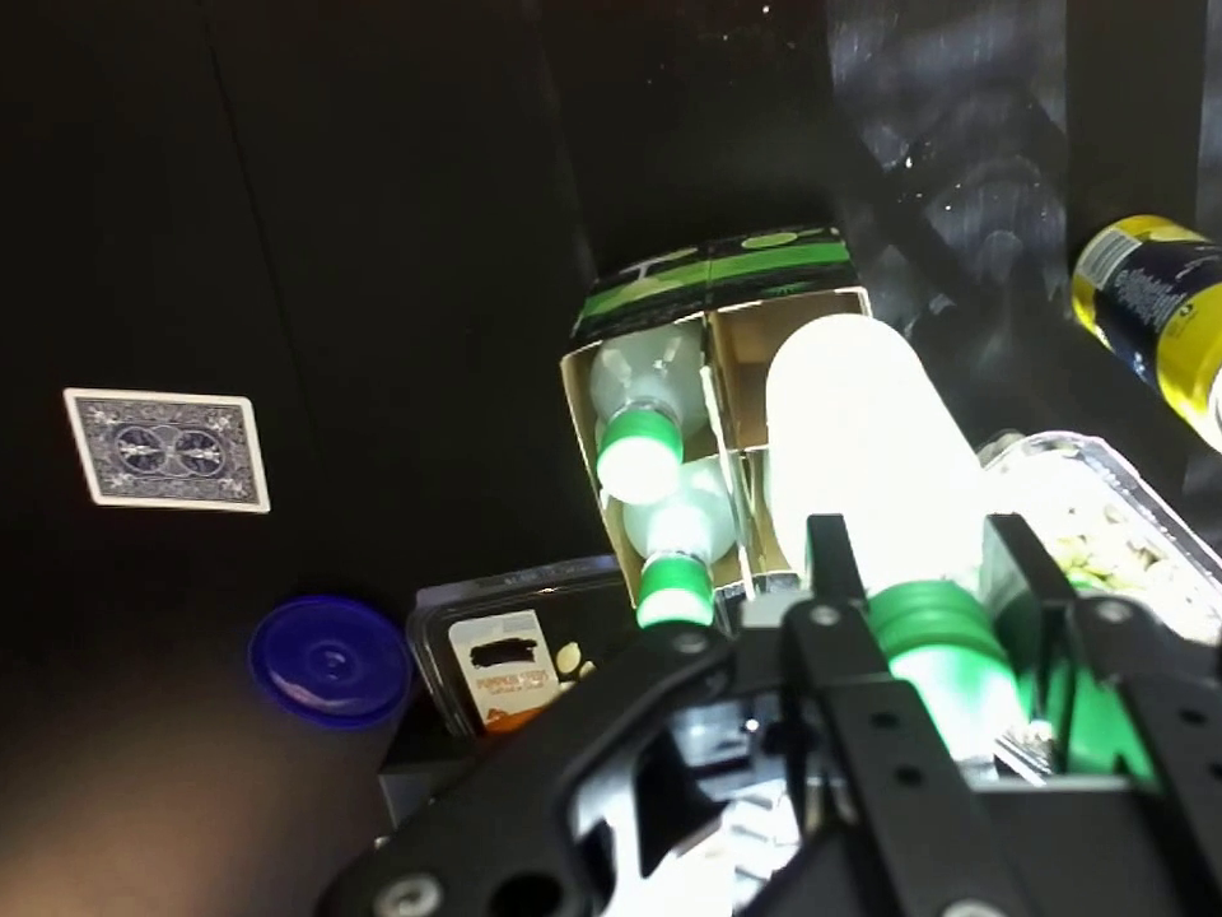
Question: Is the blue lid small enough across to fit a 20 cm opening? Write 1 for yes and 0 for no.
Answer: 1

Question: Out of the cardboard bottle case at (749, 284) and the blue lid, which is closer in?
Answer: cardboard bottle case

